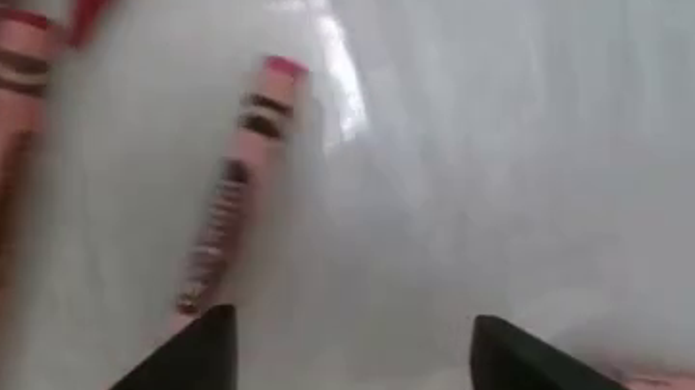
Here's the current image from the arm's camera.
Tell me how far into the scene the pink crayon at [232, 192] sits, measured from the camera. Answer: 114 millimeters from the camera.
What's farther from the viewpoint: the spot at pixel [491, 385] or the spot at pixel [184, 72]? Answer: I think the spot at pixel [184, 72].
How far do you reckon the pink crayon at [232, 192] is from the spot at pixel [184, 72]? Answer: ~24 millimeters
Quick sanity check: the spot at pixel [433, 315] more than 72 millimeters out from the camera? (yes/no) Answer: yes
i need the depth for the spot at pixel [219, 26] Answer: Roughly 117 millimeters from the viewpoint.
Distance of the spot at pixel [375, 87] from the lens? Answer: I'd say 121 millimeters.
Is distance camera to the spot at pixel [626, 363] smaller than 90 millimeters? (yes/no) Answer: no
